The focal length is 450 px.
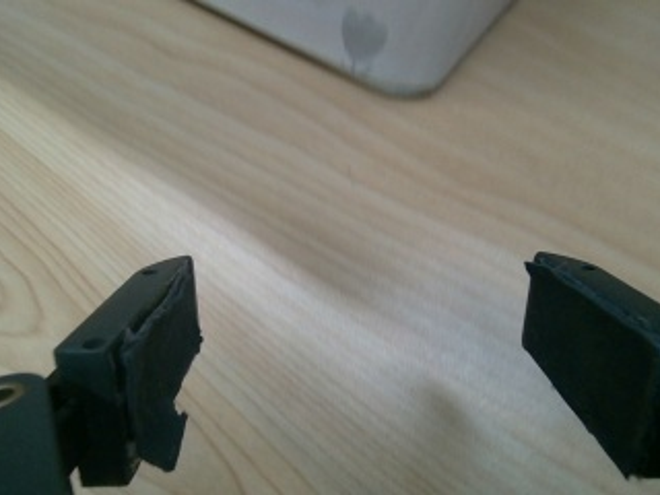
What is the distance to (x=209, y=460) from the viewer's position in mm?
112

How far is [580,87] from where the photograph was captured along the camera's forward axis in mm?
190

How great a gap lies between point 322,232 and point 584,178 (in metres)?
0.100

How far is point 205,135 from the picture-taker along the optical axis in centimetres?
16.6

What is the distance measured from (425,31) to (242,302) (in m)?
0.111

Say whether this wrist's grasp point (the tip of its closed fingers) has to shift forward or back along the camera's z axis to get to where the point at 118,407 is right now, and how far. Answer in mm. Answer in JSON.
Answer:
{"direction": "back", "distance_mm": 50}

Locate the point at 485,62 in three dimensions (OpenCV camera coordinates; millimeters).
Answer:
(68, -80, 195)

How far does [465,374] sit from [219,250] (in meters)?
0.083

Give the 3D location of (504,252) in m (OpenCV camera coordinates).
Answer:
(0.057, 0.002, 0.147)

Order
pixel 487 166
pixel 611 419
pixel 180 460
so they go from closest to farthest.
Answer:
pixel 611 419 → pixel 180 460 → pixel 487 166

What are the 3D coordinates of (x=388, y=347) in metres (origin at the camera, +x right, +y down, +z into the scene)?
(0.017, 0.029, 0.130)

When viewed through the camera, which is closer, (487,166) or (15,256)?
(15,256)

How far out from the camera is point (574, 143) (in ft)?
0.570

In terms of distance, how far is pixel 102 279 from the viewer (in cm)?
13.5

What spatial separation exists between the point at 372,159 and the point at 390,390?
0.082 m

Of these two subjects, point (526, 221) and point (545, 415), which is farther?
point (526, 221)

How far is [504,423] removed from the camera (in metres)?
0.121

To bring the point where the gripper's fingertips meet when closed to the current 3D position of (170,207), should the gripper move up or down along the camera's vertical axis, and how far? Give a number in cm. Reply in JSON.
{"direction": "up", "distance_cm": 2.0}

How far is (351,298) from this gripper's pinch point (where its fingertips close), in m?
0.026

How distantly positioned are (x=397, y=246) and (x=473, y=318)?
0.106 feet

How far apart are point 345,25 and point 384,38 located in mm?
16

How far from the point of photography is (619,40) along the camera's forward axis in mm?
208

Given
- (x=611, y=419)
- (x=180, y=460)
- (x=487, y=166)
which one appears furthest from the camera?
(x=487, y=166)

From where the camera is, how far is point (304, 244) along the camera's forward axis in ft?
0.476

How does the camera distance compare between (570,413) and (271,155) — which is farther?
(271,155)

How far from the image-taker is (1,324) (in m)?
0.127

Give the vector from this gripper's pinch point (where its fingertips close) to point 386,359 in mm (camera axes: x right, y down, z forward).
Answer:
(9, 25, 15)
